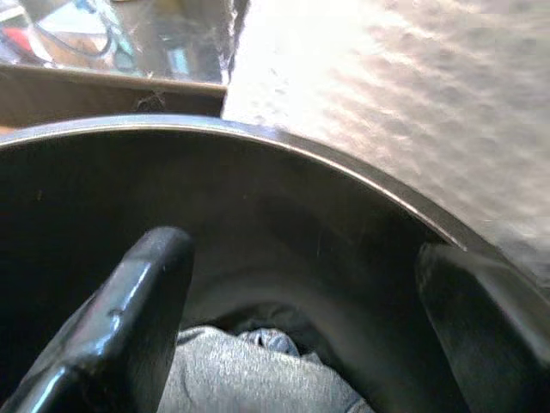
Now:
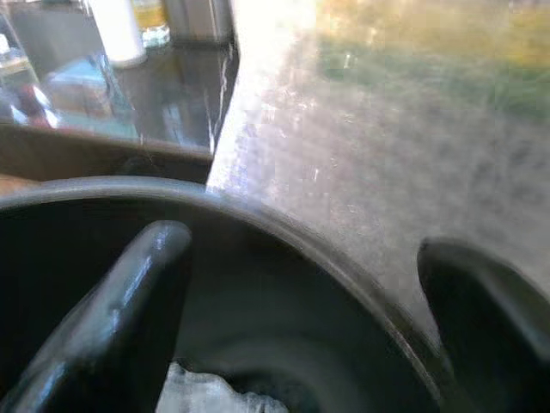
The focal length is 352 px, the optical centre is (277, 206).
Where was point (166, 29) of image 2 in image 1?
out of view
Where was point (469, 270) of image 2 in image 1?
on the gripper
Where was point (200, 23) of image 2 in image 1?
out of view
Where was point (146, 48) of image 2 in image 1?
out of view
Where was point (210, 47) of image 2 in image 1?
out of view
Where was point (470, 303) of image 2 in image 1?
on the gripper
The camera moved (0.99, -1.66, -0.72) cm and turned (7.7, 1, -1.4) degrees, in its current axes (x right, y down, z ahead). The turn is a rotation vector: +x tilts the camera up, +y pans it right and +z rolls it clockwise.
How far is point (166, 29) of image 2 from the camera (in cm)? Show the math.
Same point in image 1: out of view, so can't triangulate
Depth ~ 59.1 cm
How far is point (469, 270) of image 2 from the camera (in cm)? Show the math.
Same point in image 1: it moves with the camera, so can't triangulate
Depth ~ 7.7 cm
